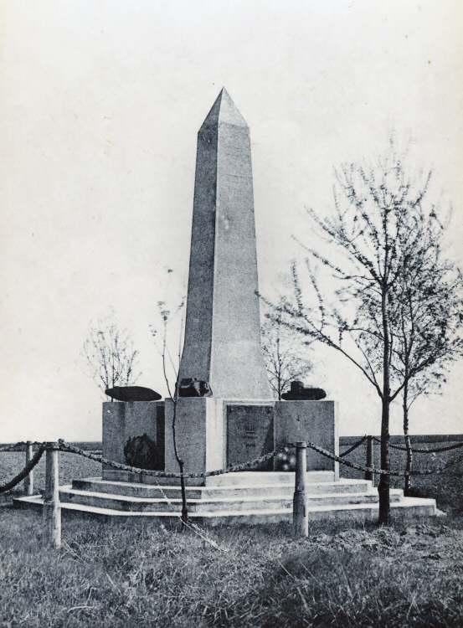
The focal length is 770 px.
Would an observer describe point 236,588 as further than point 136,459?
No

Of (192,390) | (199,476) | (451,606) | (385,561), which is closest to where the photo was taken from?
(451,606)

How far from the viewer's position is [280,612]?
601cm

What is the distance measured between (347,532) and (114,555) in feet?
9.93

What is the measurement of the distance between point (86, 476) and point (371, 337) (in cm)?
836

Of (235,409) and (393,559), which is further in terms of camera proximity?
(235,409)

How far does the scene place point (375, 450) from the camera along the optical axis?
29797 mm

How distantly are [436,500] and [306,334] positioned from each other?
14.9ft

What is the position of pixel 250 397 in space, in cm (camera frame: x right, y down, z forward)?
(31, 134, 1238)

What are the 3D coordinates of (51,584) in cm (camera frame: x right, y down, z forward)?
(-155, 233, 661)

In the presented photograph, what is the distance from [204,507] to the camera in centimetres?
1038

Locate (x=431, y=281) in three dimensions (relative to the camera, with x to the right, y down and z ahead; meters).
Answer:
(2.95, -0.48, 11.32)

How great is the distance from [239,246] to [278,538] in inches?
213

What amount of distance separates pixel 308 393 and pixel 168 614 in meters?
6.80

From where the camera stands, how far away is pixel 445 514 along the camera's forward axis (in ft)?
37.7

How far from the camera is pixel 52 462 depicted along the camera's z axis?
8.62 meters

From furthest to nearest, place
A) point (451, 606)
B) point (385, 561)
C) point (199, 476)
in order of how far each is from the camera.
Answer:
point (199, 476), point (385, 561), point (451, 606)

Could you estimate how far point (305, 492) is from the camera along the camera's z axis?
9180mm

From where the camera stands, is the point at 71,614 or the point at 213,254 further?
the point at 213,254

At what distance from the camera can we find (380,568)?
682cm

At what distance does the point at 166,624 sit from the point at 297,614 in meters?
1.03

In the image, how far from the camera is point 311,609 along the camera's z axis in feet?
19.4

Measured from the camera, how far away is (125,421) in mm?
12805
